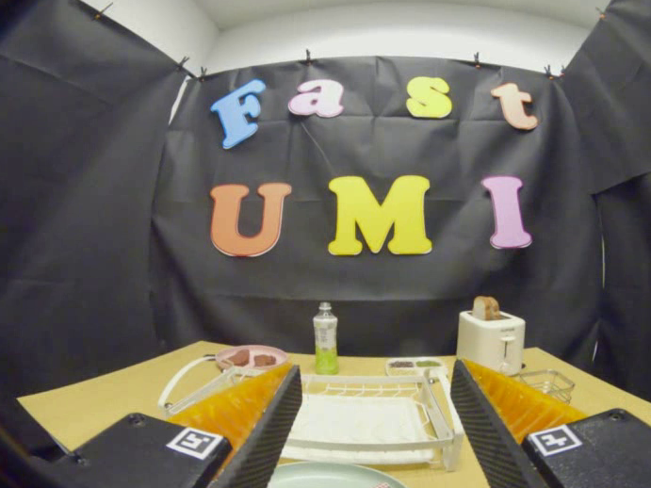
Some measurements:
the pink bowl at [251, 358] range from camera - 77.6cm
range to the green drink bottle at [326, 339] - 71.9cm
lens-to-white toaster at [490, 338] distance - 58.2cm
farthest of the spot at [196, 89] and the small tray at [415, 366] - The spot at [196, 89]
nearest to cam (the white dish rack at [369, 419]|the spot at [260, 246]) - The white dish rack at [369, 419]
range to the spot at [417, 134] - 103.4cm
